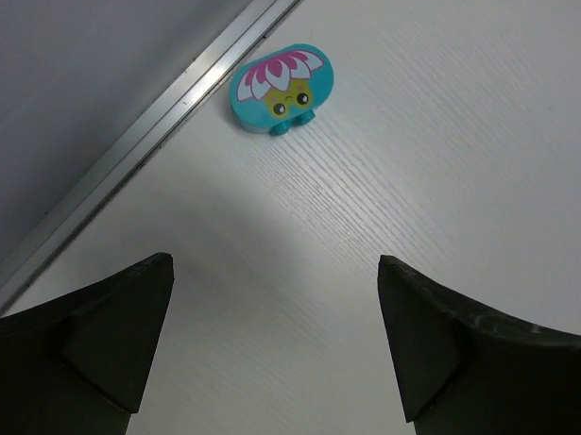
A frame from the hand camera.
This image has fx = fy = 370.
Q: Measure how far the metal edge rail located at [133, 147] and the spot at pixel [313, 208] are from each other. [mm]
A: 126 millimeters
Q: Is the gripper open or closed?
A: open
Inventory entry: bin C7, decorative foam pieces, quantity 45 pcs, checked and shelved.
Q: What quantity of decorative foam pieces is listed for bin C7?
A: 45 pcs
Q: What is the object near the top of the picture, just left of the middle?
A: It is a small teal toy-like piece with a smiling yellow face and pink and white petals on its head.
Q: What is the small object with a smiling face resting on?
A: a pale, flat surface
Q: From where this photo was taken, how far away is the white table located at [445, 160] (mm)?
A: 266 millimeters
